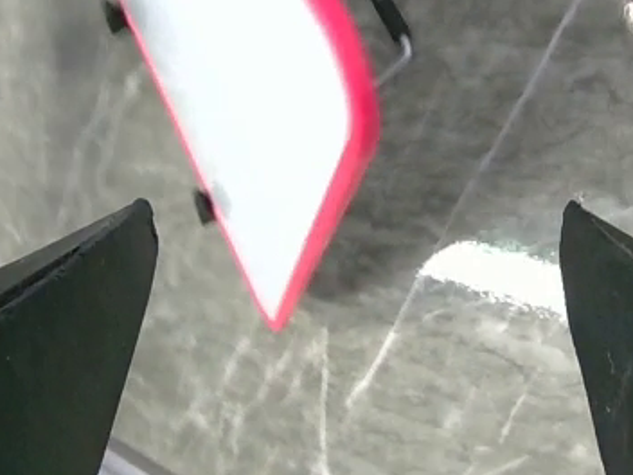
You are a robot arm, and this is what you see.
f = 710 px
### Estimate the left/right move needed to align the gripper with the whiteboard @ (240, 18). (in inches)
1.5in left.

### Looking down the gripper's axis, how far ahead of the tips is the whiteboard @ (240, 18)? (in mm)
Roughly 84mm.

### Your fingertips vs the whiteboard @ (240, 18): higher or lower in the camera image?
Lower.

